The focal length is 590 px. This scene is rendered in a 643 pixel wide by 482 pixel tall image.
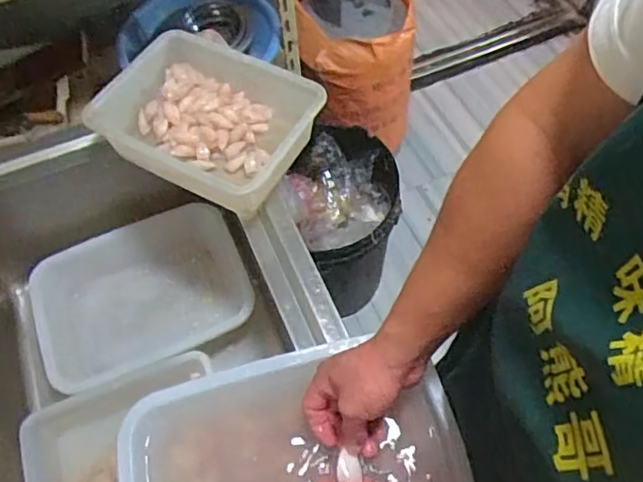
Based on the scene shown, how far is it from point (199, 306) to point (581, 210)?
773mm

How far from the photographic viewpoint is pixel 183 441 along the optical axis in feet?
2.085

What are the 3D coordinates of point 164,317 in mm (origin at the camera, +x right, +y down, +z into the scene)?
(-269, 132, 1011)

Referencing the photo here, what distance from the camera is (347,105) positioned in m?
1.425

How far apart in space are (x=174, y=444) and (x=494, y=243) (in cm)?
41.0

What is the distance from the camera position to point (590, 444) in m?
0.318

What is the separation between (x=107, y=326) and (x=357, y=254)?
511 mm

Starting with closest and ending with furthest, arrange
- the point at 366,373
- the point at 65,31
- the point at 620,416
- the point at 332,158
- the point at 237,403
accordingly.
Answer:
the point at 620,416 < the point at 366,373 < the point at 237,403 < the point at 65,31 < the point at 332,158

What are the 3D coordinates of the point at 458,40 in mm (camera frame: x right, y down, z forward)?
(464, -679, 1993)

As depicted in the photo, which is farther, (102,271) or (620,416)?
(102,271)

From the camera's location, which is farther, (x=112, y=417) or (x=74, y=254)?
(x=74, y=254)

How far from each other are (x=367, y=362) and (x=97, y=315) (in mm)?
629

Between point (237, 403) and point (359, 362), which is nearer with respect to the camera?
point (359, 362)

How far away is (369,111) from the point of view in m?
1.470

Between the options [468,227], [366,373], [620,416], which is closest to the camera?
[620,416]

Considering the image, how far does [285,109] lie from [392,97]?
683 mm

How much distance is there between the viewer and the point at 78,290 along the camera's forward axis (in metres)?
1.019

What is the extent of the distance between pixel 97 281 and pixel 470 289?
30.11 inches

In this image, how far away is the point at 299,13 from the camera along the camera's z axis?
1308mm

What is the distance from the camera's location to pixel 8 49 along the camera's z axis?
1.149 meters

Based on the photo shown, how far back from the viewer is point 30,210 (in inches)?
35.95

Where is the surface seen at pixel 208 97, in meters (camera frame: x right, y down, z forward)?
(-0.165, -0.211, 0.867)

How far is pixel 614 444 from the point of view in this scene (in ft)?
1.001
